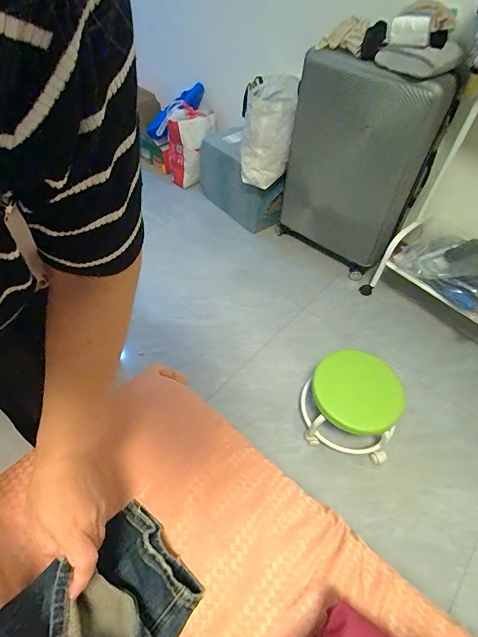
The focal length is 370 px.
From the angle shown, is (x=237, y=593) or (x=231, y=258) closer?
(x=237, y=593)

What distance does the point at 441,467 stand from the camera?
1.135 metres

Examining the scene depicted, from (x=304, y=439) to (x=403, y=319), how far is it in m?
0.618

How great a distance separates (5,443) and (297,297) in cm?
117.3

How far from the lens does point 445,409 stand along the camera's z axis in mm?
1264

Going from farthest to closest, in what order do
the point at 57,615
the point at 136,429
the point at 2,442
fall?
1. the point at 2,442
2. the point at 136,429
3. the point at 57,615

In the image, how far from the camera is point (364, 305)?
152.8 cm

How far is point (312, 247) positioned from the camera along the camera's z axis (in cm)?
174.9

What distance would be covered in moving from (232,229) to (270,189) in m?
0.268

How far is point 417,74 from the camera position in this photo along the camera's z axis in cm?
120.6

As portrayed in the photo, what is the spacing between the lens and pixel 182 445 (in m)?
0.581

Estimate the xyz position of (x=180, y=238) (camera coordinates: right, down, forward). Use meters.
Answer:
(-0.279, -0.381, 1.788)

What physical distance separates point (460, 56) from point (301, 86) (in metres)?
0.520

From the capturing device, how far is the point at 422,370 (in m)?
1.332

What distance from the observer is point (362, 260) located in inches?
63.65

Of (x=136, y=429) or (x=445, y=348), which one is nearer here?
(x=136, y=429)

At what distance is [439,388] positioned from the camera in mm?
1303

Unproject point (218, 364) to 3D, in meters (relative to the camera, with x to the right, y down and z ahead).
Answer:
(-0.074, 0.169, 1.375)

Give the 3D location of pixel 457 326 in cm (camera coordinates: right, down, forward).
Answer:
(85.9, 3.3, 147.2)

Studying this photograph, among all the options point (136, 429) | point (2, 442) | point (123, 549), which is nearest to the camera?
point (123, 549)

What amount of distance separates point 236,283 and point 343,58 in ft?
2.940

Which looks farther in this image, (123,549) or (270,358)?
(270,358)

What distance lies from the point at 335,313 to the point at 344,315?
0.114 feet
